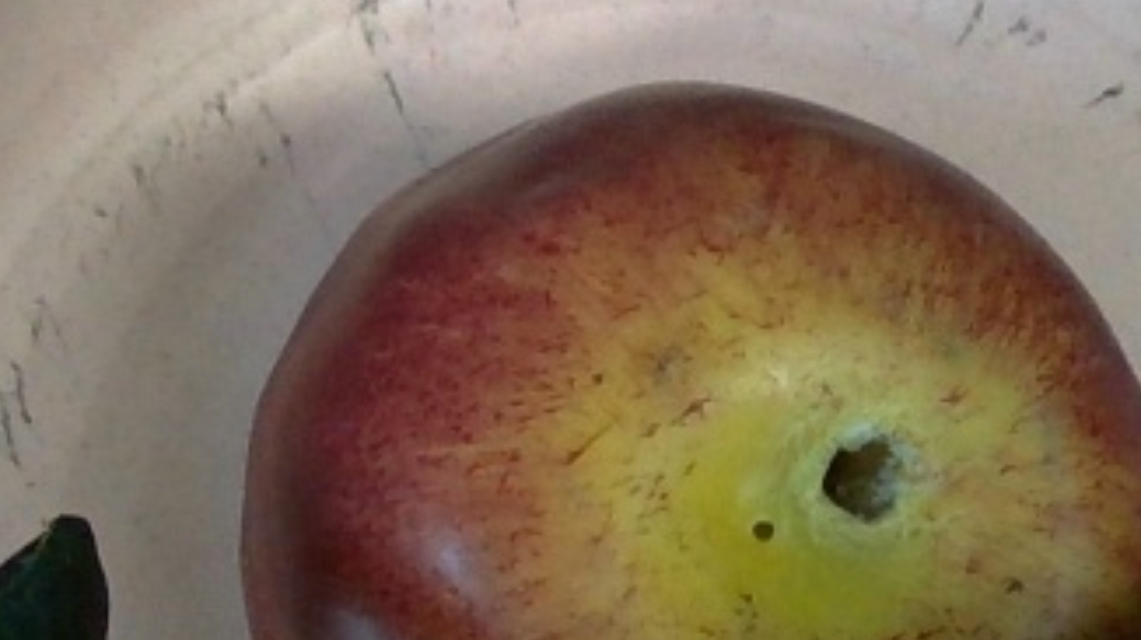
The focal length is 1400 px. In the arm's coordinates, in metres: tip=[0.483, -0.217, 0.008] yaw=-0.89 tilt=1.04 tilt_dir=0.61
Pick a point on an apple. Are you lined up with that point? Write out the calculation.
Apple: pixel (712, 491)
Going straight down, the gripper lands at: (648, 580)
Error right in the picture ≈ 0.002 m
Error up in the picture ≈ 0.004 m
Picture right, in the arm's axes = (cos(yaw), sin(yaw)) = (cos(-0.89), sin(-0.89)) = (0.629, -0.777)
Picture up, in the arm's axes = (-sin(yaw), cos(yaw)) = (0.777, 0.629)
Move = error right × picture right + error up × picture up = 0.002 × (0.629, -0.777) + 0.004 × (0.777, 0.629) = (0.004, 0.001) m
Target = tip + move = (0.483, -0.217) + (0.004, 0.001) = (0.487, -0.216) m
Length of the move = √(0.004² + 0.001²) = 0.004 m
Lined up (within 0.02 m)? 0.004 < 0.02, so yes
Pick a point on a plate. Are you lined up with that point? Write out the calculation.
Plate: pixel (26, 292)
Going straight down, the gripper lands at: (648, 580)
Error right in the picture ≈ -0.060 m
Error up in the picture ≈ 0.046 m
Picture right, in the arm's axes = (cos(yaw), sin(yaw)) = (cos(-0.89), sin(-0.89)) = (0.629, -0.777)
Picture up, in the arm's axes = (-sin(yaw), cos(yaw)) = (0.777, 0.629)
Move = error right × picture right + error up × picture up = -0.060 × (0.629, -0.777) + 0.046 × (0.777, 0.629) = (-0.002, 0.076) m
Target = tip + move = (0.483, -0.217) + (-0.002, 0.076) = (0.481, -0.141) m
Length of the move = √((-0.002)² + 0.076²) = 0.076 m
Lined up (within 0.02 m)? 0.076 ≥ 0.02, so no
